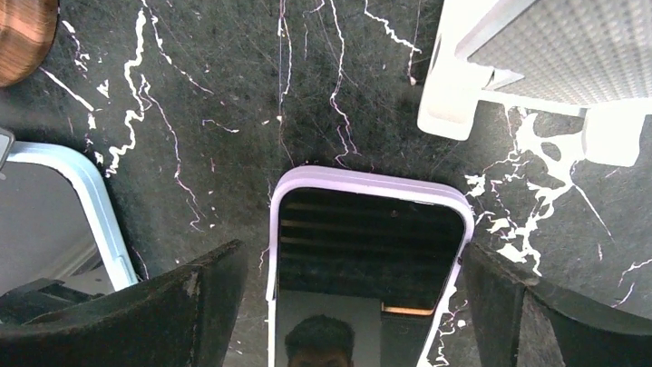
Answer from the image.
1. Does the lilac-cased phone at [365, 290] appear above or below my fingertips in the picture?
Below.
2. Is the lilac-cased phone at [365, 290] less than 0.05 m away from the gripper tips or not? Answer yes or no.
Yes.
